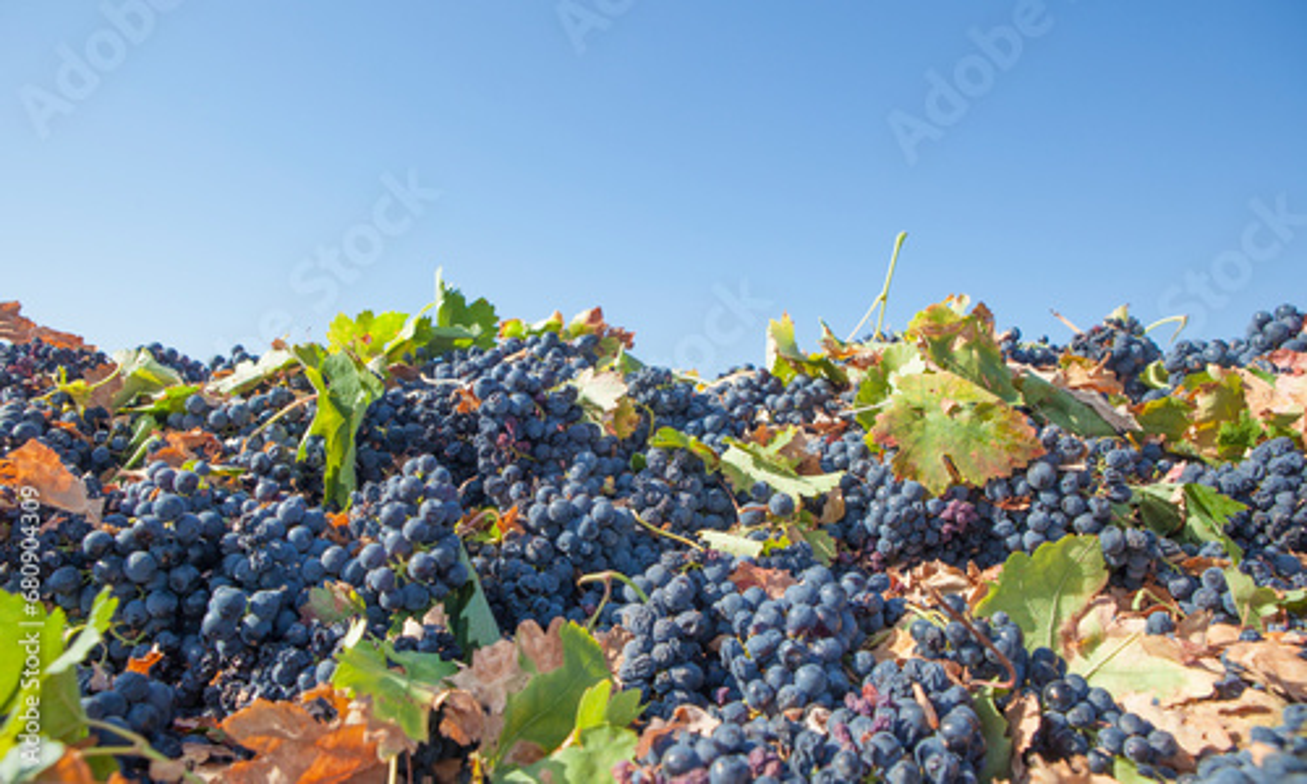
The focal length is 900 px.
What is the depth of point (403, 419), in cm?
66.0
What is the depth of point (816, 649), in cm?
45.1
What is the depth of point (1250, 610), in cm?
52.8
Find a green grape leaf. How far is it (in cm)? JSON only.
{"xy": [952, 432], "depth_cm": 64.2}
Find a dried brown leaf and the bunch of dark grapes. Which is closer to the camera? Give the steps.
Dried brown leaf: at (675, 725), depth ≈ 40.9 cm
Bunch of dark grapes: at (1120, 351), depth ≈ 81.6 cm
Compare the depths: 40.9 < 81.6
Answer: dried brown leaf
